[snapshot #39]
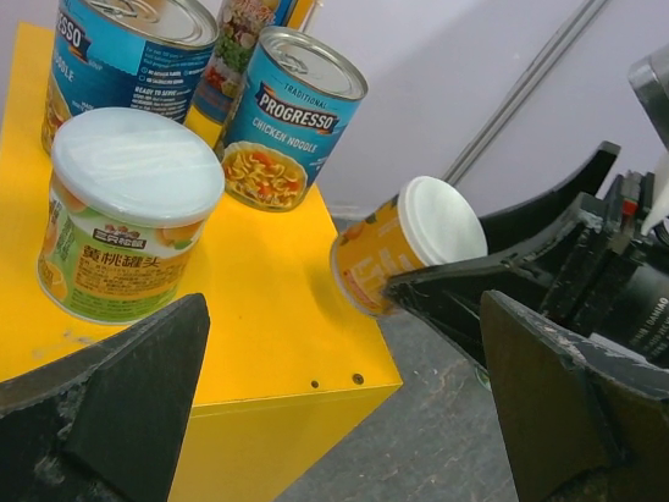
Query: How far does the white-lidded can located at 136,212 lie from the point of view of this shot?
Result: About 20.2 cm from the camera.
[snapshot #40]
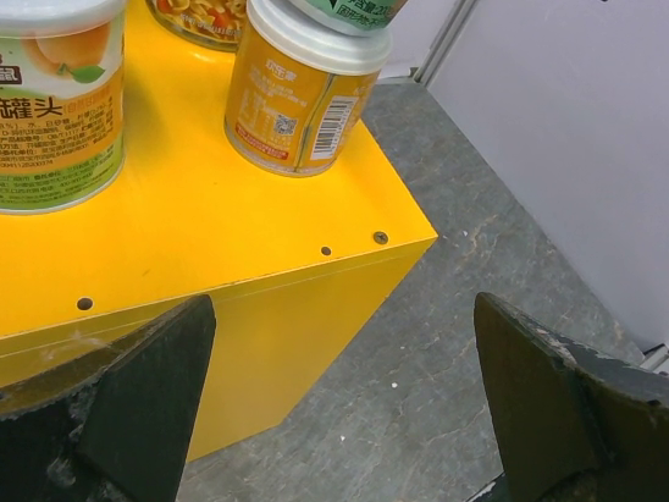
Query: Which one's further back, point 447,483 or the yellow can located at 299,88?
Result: That would be point 447,483.
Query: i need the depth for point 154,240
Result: Somewhere near 19.6 cm.
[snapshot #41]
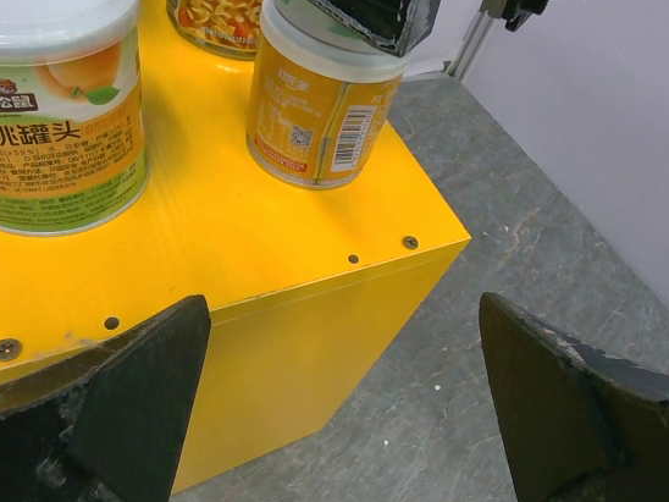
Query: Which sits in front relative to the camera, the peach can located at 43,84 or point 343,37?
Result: Closer: the peach can located at 43,84
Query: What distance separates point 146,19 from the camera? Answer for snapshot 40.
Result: 27.7 cm.
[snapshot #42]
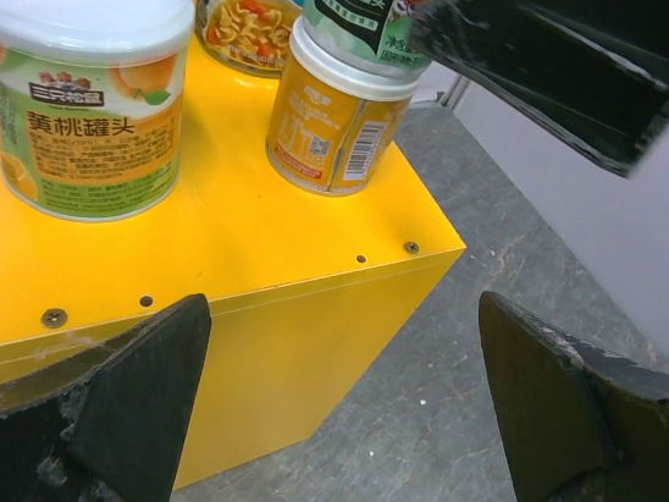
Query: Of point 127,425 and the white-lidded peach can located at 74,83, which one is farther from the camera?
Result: The more distant is the white-lidded peach can located at 74,83.
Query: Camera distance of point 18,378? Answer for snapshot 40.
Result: Somewhere near 17.9 cm.
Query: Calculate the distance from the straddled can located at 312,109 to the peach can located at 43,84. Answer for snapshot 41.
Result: Looks like 9.9 cm.
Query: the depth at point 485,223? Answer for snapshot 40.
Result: I'd say 83.6 cm.
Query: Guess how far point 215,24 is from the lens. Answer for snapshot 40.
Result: That's 27.0 cm.
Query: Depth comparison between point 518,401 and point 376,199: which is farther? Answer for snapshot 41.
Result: Point 376,199.
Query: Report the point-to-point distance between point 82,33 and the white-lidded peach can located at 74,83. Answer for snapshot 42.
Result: They're about 1.6 cm apart.
